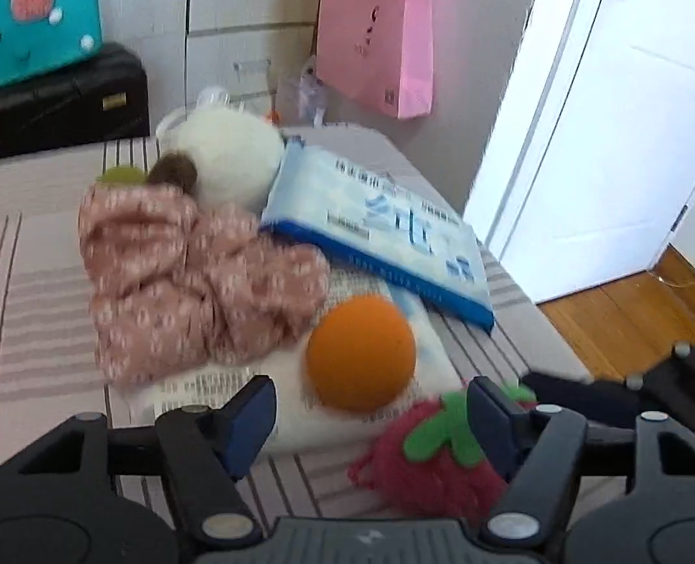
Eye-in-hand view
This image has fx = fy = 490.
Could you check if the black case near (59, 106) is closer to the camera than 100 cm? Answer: Yes.
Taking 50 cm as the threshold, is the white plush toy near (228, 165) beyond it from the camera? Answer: No.
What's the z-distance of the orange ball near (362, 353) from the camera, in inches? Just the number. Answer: 6.6
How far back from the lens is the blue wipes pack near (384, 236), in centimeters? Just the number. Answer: 23.5
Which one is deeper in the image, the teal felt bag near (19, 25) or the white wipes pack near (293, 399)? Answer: teal felt bag
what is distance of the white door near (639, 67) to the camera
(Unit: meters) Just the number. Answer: 0.760
